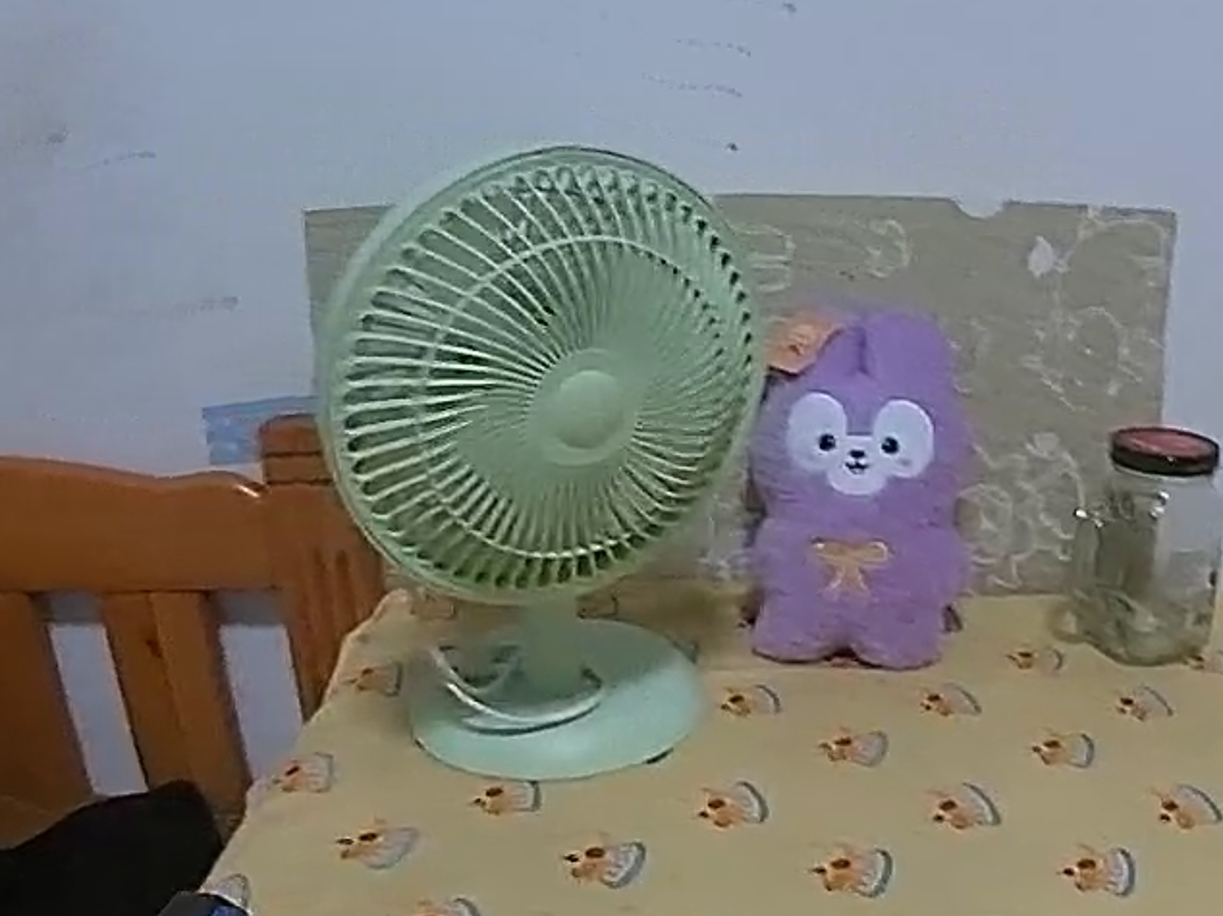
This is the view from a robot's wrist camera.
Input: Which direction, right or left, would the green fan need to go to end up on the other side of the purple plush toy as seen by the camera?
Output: Right.
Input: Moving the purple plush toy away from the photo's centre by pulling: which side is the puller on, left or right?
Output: Right.
